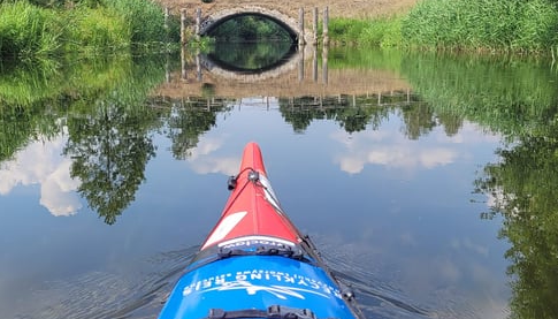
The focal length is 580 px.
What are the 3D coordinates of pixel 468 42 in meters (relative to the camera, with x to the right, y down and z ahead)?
(6.45, -4.02, 20.16)

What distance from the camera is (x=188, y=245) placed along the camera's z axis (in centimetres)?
347

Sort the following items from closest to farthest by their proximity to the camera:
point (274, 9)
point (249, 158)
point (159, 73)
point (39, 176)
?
point (249, 158), point (39, 176), point (159, 73), point (274, 9)

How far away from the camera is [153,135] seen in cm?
647

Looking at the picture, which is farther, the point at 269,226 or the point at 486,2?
the point at 486,2

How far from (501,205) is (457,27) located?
1747 centimetres

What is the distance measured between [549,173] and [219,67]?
1455cm

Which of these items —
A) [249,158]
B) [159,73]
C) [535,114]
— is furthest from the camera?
[159,73]

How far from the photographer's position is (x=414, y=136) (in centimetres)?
674

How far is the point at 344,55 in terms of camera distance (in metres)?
23.1

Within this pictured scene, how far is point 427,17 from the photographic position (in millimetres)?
23049

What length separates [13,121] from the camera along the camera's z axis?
6.79 metres

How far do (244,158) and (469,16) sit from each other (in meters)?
17.7

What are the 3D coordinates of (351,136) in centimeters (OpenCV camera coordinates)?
(84, -27, 685)

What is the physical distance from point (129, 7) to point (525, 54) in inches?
532

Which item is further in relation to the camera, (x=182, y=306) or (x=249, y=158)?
(x=249, y=158)

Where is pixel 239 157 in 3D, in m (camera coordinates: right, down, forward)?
(-0.39, -0.03, 5.75)

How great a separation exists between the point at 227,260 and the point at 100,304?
80cm

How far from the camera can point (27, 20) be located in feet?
51.0

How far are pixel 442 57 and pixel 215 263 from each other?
716 inches

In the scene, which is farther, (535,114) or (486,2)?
(486,2)

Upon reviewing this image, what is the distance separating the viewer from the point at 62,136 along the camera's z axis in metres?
6.13

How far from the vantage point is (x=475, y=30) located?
1926 cm
